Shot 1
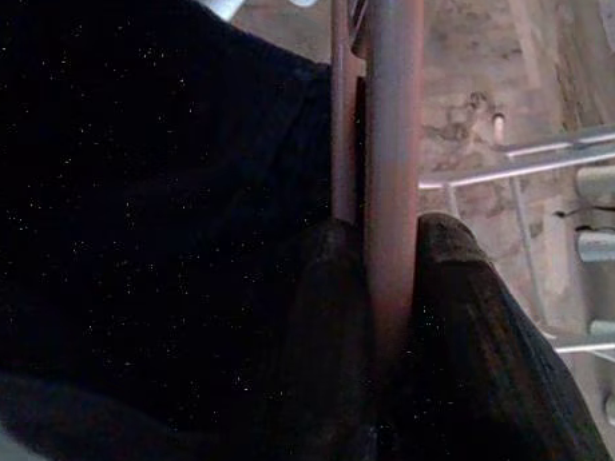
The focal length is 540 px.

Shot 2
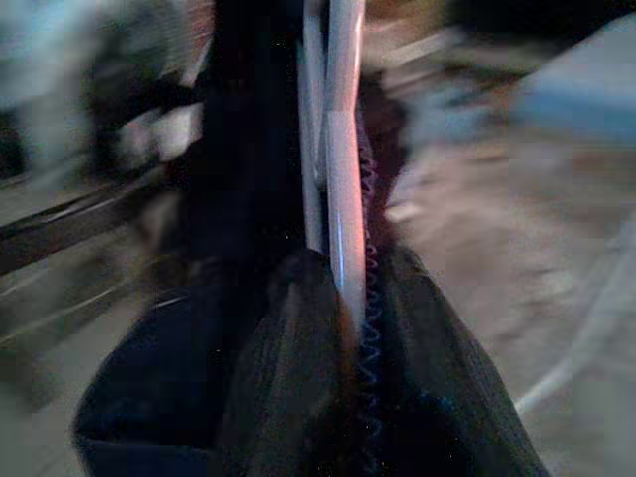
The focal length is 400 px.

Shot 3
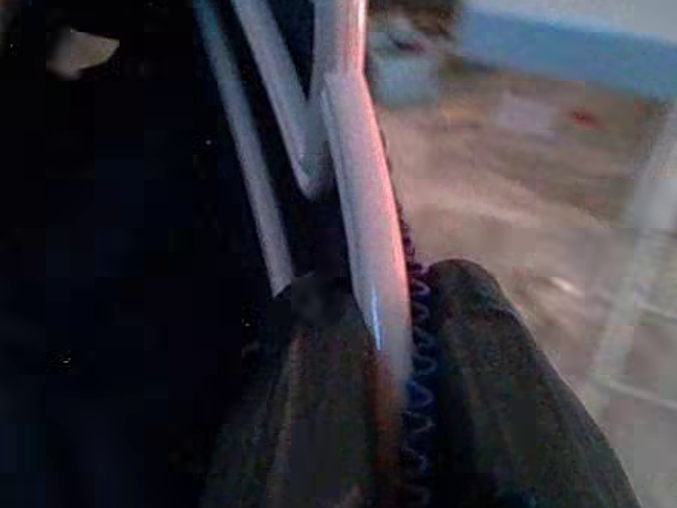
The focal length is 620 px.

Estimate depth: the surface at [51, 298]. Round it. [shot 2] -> 87 centimeters
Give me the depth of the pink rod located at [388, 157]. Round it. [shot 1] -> 7 centimeters
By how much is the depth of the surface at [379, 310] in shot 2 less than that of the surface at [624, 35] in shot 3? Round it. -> 38 centimeters
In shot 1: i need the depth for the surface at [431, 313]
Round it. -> 7 centimeters
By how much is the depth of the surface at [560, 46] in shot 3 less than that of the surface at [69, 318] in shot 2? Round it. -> 43 centimeters
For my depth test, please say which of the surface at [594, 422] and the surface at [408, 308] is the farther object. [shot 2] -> the surface at [594, 422]
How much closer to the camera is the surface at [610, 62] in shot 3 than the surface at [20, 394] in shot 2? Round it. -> 40 centimeters
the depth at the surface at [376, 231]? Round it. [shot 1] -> 7 centimeters
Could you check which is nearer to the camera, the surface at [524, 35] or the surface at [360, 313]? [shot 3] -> the surface at [360, 313]
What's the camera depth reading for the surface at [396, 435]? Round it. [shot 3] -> 7 centimeters
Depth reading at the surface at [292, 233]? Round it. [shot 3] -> 11 centimeters
